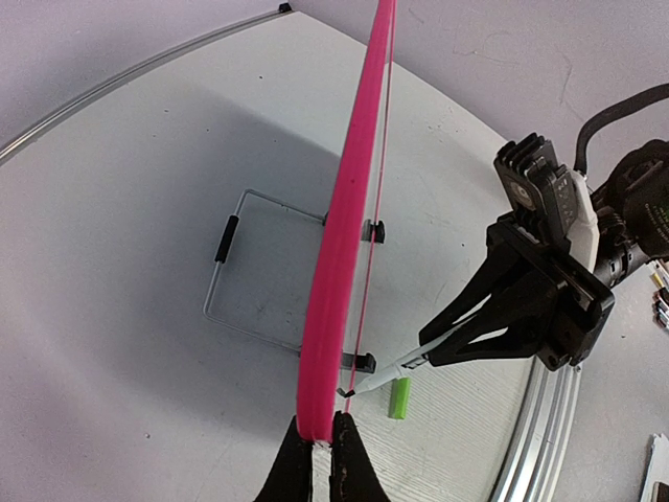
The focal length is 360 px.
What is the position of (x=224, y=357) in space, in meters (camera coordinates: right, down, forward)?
(-0.093, 0.103, 0.306)

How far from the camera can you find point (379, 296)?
38.6 centimetres

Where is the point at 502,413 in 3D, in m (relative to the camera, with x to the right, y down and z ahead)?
(0.207, 0.198, 0.351)

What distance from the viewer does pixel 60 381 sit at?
24.3 cm

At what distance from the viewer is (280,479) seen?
6.2 centimetres

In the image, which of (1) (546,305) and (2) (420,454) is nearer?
(1) (546,305)

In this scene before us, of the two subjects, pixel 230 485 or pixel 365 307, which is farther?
pixel 365 307

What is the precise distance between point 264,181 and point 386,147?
0.671 feet

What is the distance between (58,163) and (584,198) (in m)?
0.509

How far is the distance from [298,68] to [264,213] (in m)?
0.324

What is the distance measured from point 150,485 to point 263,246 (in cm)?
26.4

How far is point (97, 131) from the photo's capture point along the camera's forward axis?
0.386 metres

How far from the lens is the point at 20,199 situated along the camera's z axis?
0.308m

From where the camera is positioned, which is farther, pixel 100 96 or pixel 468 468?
pixel 100 96

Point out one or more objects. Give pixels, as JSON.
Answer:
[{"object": "wire stand", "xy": [251, 272]}]

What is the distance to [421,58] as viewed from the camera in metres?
0.681

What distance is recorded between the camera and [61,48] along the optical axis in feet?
1.136

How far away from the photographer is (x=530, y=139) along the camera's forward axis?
0.482ft
